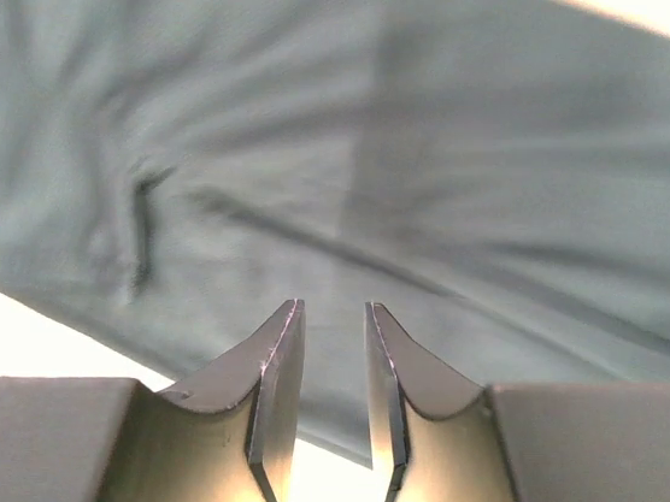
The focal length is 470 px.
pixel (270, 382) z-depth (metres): 0.083
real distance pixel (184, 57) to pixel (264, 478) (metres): 0.169
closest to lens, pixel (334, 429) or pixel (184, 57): pixel (184, 57)
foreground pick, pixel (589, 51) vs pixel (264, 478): pixel (264, 478)
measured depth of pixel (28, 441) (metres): 0.032
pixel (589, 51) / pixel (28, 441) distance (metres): 0.180
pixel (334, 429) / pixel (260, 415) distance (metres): 0.170
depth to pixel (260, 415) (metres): 0.074
